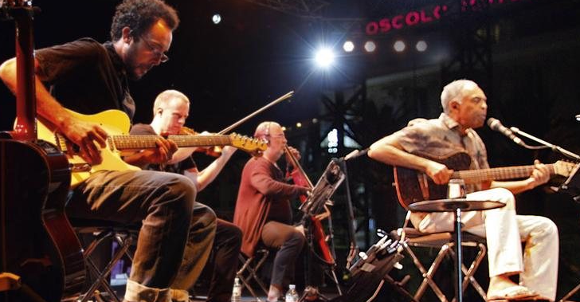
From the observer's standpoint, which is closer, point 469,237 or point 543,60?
point 469,237

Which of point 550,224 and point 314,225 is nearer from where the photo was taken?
point 550,224

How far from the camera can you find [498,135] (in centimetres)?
701

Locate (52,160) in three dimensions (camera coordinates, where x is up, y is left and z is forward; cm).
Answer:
(-3, 81, 202)

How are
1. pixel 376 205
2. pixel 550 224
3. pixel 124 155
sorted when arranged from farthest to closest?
pixel 376 205, pixel 550 224, pixel 124 155

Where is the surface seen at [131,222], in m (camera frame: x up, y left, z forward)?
(-0.32, 0.71, 2.68)

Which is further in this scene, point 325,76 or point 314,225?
point 325,76

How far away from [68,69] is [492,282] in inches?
98.3

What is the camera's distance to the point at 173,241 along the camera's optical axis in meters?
2.38

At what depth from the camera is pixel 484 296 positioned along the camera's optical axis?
334 cm

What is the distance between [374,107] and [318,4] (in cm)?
174

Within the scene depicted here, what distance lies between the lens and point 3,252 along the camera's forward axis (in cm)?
192

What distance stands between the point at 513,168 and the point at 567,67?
146 inches

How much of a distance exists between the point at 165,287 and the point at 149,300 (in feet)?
0.27

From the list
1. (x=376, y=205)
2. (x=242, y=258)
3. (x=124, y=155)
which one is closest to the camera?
(x=124, y=155)

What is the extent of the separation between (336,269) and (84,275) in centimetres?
530

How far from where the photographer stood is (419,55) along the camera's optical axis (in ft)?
28.5

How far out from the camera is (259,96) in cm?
930

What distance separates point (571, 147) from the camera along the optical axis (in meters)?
6.28

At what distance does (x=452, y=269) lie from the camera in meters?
6.56

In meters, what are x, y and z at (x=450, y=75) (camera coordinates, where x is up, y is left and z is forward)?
(0.96, -2.03, 7.48)

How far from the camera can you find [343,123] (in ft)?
29.0

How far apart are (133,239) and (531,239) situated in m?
2.40
